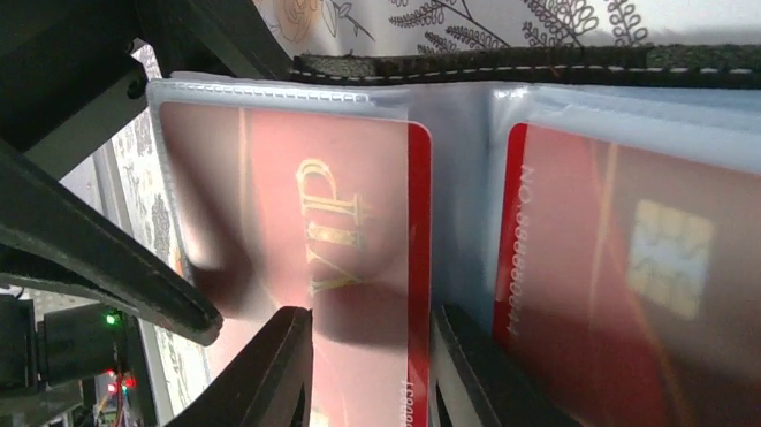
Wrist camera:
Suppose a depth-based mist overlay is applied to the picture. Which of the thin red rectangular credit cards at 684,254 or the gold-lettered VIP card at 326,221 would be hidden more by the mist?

The gold-lettered VIP card

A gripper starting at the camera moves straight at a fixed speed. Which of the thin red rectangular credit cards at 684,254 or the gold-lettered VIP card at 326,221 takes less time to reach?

The thin red rectangular credit cards

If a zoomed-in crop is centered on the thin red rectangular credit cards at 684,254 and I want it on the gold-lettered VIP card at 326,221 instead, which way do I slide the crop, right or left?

Left

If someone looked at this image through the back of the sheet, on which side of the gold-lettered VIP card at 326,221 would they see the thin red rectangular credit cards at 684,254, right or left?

Left

